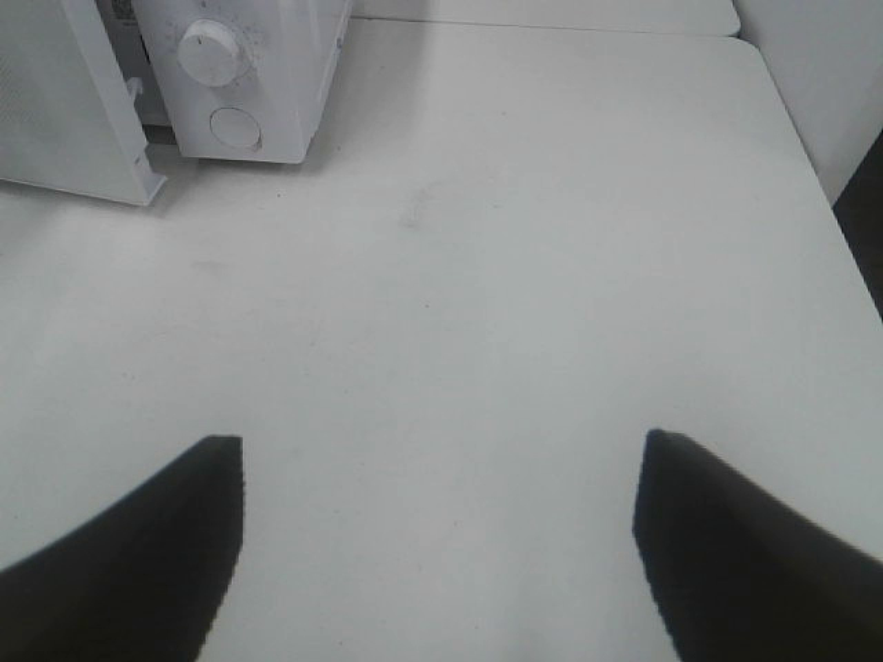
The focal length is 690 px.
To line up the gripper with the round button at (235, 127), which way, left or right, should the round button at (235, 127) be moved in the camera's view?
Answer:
right
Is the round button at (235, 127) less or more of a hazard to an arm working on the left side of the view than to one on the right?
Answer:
more
